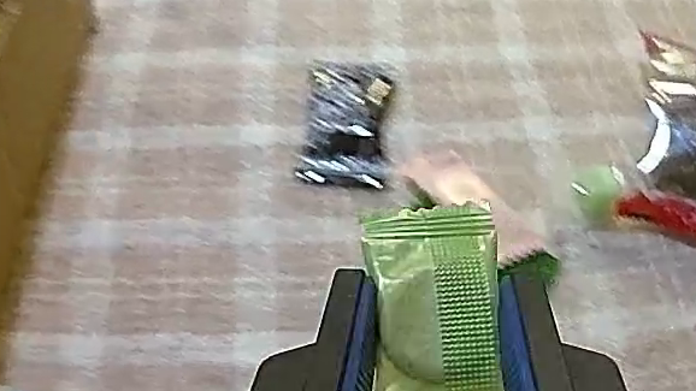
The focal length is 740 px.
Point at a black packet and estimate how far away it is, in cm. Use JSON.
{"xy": [347, 124], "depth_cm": 23.7}
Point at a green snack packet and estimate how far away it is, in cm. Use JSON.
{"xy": [431, 344], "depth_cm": 11.9}
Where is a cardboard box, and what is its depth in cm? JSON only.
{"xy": [19, 146], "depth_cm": 19.2}
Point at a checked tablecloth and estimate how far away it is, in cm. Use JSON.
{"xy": [573, 1], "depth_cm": 31.1}
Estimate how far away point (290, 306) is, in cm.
19.7
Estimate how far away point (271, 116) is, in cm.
24.6
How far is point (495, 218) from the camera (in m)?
0.222
